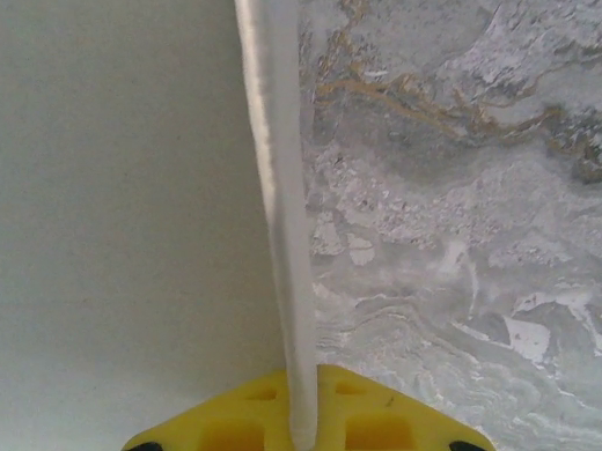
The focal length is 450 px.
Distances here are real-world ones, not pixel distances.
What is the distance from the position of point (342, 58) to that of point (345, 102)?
17 millimetres

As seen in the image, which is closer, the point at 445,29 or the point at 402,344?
the point at 445,29

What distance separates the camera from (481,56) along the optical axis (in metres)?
0.192

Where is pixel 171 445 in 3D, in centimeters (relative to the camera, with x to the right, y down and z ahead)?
(-1.8, 3.1, 6.4)

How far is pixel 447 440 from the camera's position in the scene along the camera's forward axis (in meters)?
0.064

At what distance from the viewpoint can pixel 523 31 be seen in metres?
0.193

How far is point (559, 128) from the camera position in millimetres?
209

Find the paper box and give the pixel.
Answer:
(102, 245)

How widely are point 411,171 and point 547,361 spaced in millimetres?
138

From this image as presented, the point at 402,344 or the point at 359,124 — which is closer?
the point at 359,124

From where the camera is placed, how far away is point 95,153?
9.1 cm

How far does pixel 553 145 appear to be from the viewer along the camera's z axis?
0.690 feet

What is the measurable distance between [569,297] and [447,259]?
0.255 ft

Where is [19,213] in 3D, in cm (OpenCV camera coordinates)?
(-6.2, -0.3, 9.9)

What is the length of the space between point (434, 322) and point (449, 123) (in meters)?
0.096

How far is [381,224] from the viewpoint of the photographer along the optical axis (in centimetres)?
20.3

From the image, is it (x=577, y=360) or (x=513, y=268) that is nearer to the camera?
(x=513, y=268)

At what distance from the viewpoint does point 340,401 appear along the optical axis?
0.076m
